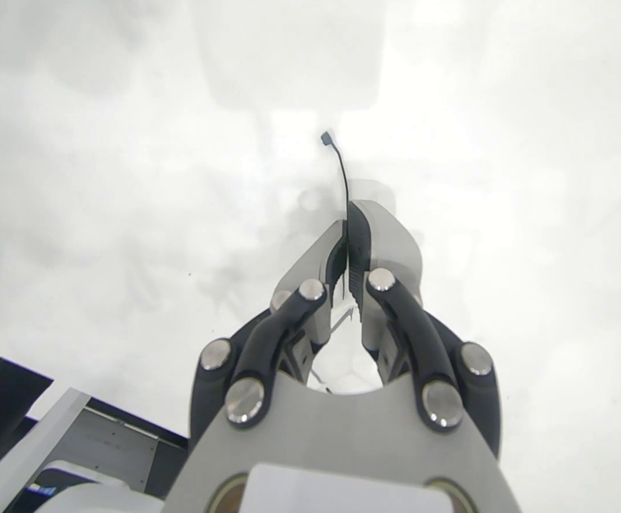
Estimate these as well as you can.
<question>Range to pixel 514,23?</question>
<answer>7.0 cm</answer>
<question>closer to camera: pixel 181,510 or pixel 513,470?</question>
<answer>pixel 181,510</answer>
<question>Depth reading at pixel 620,137?</question>
<answer>8.4 cm</answer>
<question>What's the distance to pixel 325,292 from the camera position?</question>
<answer>8.4 cm</answer>
<question>What is the depth value of pixel 104,492?</question>
<answer>34.1 cm</answer>
<question>Give me the depth of pixel 316,468.</question>
<answer>5.8 cm</answer>
<question>how far away is pixel 325,292 from pixel 181,510</question>
<answer>5.1 cm</answer>
